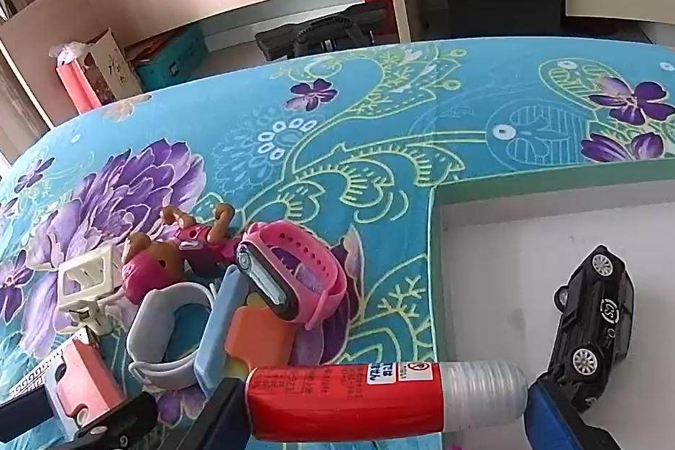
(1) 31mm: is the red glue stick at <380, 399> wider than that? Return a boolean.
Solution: False
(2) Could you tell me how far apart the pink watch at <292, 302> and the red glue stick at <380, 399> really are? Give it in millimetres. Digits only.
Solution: 91
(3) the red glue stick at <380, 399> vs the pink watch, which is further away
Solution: pink watch
